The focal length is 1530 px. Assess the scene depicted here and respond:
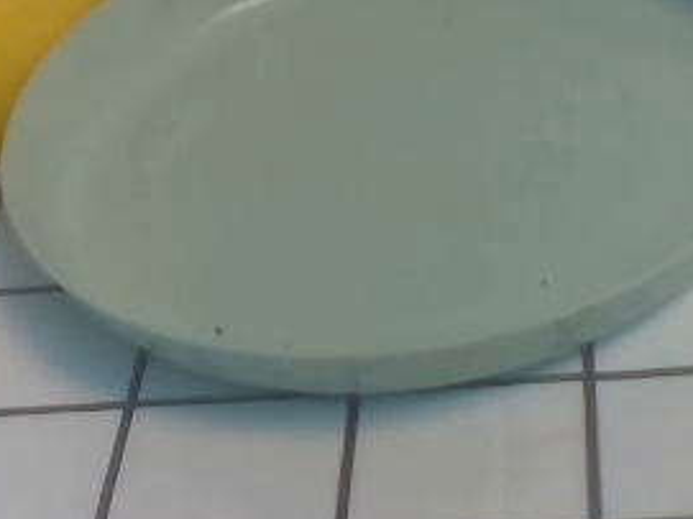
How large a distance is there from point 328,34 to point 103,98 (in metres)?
0.063

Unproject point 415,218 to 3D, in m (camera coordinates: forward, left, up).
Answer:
(0.353, -0.016, 0.009)

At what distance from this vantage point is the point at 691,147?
356 mm

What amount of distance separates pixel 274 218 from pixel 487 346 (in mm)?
79

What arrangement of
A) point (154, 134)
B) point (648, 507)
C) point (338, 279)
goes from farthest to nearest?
point (154, 134)
point (338, 279)
point (648, 507)

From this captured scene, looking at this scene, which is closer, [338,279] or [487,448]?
[487,448]

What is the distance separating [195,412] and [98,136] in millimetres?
99

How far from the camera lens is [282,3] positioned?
0.429m

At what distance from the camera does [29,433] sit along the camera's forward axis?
322 mm

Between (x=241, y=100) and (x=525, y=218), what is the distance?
90mm

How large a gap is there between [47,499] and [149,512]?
0.073 ft

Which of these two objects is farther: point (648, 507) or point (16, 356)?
point (16, 356)

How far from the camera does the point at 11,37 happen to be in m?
0.391

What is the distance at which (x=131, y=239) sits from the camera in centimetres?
36.2

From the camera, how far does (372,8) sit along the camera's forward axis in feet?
1.385

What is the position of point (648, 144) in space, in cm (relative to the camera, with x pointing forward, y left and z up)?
(35.8, -7.0, 2.7)

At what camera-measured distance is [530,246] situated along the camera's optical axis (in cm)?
33.9

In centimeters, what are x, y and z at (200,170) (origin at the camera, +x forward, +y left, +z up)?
(37.9, 3.6, 2.2)

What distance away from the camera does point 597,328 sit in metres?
0.310

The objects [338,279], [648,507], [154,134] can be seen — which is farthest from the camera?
[154,134]

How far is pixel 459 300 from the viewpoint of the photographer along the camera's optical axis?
12.96 inches

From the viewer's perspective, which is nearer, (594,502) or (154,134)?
(594,502)

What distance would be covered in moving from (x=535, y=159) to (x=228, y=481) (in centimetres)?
11.2
